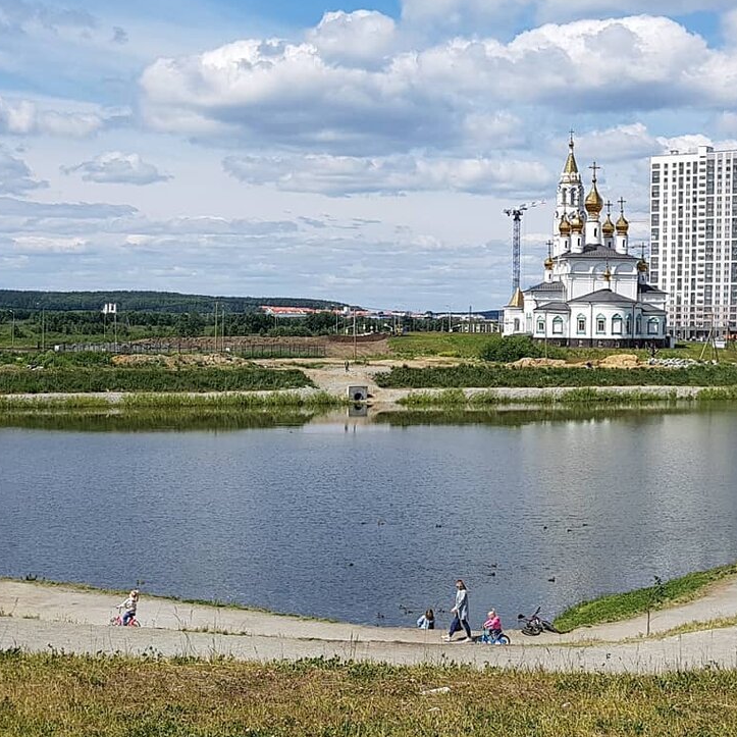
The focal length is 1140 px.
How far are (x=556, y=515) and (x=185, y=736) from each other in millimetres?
23657

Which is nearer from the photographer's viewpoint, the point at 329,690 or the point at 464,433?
the point at 329,690

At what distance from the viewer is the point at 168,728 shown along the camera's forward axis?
12.2 m

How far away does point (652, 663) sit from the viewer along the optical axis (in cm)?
1588

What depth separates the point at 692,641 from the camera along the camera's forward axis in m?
17.4

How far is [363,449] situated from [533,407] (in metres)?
22.6

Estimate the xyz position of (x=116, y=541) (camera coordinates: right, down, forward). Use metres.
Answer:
(-6.71, 4.63, 30.83)

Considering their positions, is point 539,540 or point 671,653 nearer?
point 671,653

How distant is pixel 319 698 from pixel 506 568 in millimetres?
14470

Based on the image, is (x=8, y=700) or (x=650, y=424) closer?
(x=8, y=700)

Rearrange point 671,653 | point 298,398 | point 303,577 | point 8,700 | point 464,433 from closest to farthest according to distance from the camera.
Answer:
point 8,700
point 671,653
point 303,577
point 464,433
point 298,398

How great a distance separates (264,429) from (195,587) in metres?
35.1

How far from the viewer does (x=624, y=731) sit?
12.0 meters

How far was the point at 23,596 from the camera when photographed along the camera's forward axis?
22418 mm

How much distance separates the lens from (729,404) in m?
73.3

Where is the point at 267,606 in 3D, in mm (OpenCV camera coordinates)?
(-2082, 4923, 23758)

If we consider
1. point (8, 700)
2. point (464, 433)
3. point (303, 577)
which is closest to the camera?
point (8, 700)

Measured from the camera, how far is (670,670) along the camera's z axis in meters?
15.1

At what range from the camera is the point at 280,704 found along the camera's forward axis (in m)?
13.1

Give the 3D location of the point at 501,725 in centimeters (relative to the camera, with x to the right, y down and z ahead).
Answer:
(144, 386, 1230)

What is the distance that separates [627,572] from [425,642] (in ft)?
29.9

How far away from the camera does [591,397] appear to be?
74074 mm

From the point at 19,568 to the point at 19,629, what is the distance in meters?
10.1
